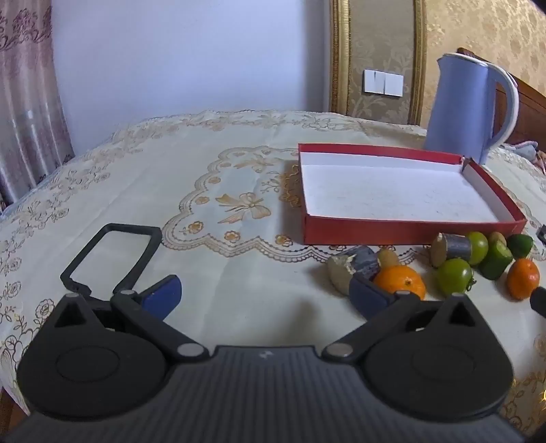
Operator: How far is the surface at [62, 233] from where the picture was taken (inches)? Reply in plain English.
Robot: The camera sees the surface at [62, 233] at a depth of 10.4 inches.
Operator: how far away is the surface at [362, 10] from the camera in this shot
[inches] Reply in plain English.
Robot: Along the camera's viewing axis, the surface at [362, 10] is 25.8 inches out.
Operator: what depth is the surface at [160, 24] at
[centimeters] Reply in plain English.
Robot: The camera sees the surface at [160, 24] at a depth of 73.4 centimeters.
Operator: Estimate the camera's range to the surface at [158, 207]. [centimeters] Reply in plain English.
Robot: From the lens, the surface at [158, 207] is about 30.5 centimeters away.
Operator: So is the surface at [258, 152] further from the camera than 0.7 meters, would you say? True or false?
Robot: False
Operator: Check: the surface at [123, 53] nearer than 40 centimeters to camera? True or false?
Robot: False
